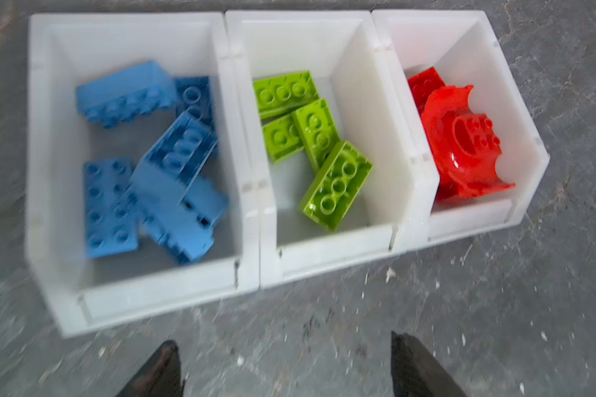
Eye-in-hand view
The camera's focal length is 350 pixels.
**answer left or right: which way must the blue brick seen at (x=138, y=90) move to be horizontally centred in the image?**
right

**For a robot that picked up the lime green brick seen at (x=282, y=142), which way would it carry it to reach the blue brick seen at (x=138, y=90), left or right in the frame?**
left

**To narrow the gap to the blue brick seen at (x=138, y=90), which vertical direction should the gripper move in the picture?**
up

